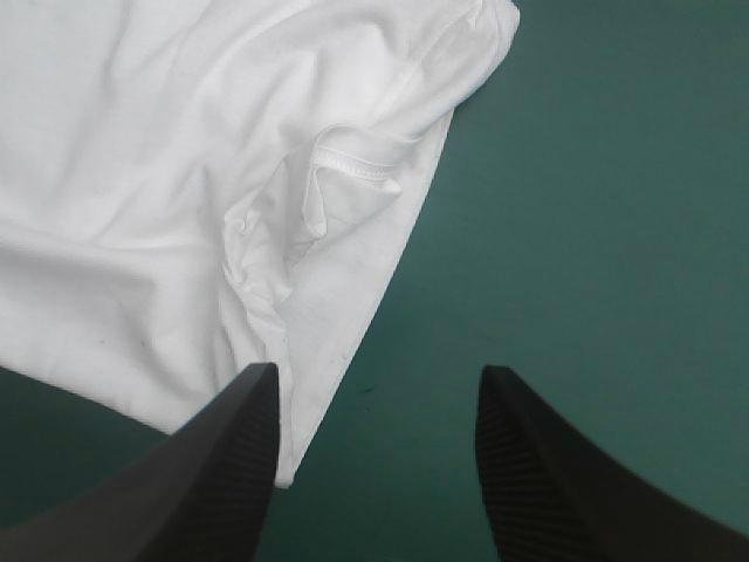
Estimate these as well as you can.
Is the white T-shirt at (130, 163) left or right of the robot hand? left
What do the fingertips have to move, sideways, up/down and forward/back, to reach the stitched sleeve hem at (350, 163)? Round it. 0 in to the left; 1 in up; 7 in forward
